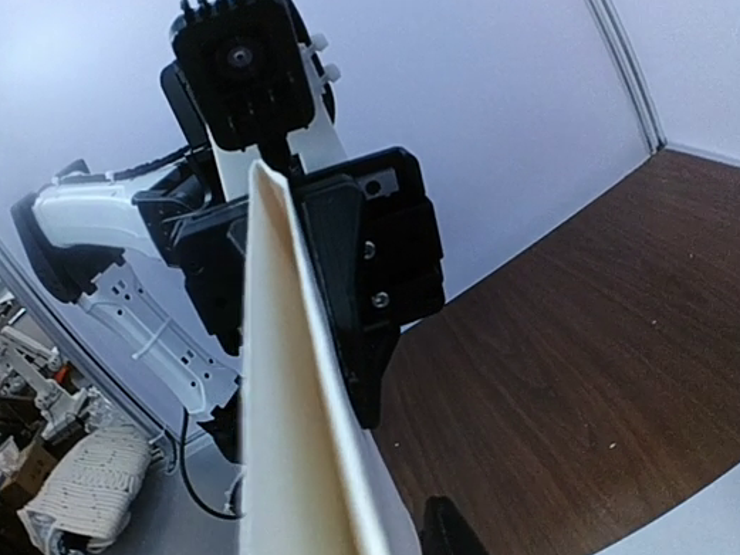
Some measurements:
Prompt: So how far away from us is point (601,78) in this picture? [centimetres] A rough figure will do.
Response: 69 centimeters

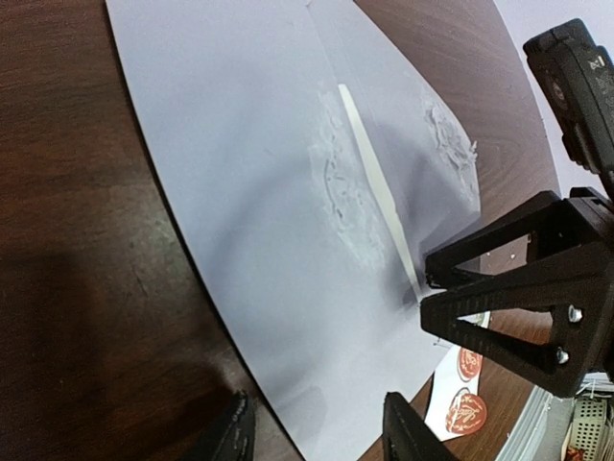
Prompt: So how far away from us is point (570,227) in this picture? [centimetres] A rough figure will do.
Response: 12 centimeters

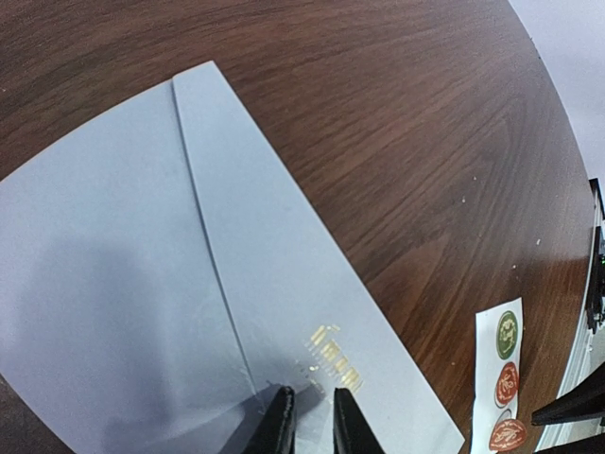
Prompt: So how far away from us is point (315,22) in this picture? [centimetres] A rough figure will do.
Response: 12 centimeters

